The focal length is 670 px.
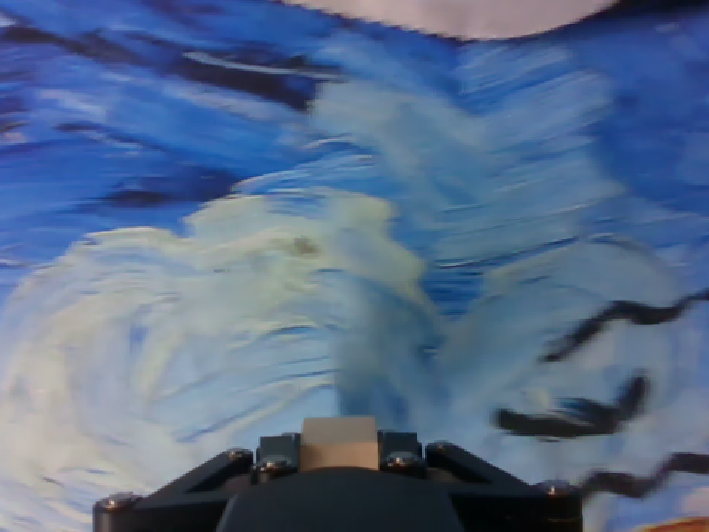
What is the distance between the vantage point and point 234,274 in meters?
0.285

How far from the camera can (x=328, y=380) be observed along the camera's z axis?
0.292 meters

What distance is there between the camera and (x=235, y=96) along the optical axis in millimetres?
275

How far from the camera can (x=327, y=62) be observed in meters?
0.273

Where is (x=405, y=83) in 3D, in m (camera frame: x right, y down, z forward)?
(0.021, -0.075, 0.275)

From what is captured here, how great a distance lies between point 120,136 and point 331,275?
105 mm

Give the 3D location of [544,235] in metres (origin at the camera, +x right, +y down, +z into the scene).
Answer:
(0.081, -0.013, 0.284)

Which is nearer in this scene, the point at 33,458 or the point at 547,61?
the point at 547,61

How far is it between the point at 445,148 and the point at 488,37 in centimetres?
4.7

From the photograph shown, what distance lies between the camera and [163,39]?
27.1 cm

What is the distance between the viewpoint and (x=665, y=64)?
27.5 cm

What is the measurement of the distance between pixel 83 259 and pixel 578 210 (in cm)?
21.0

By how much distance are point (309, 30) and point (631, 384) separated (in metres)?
0.205

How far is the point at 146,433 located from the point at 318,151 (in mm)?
144

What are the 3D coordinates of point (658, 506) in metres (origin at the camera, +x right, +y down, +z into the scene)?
(0.136, 0.107, 0.302)

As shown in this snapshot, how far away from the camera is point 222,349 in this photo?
0.289 meters

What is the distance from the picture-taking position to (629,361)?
0.293m

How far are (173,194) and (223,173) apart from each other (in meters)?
0.023

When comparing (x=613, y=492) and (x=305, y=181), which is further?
(x=613, y=492)

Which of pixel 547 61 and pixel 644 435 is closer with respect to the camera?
pixel 547 61

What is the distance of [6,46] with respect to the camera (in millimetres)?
270
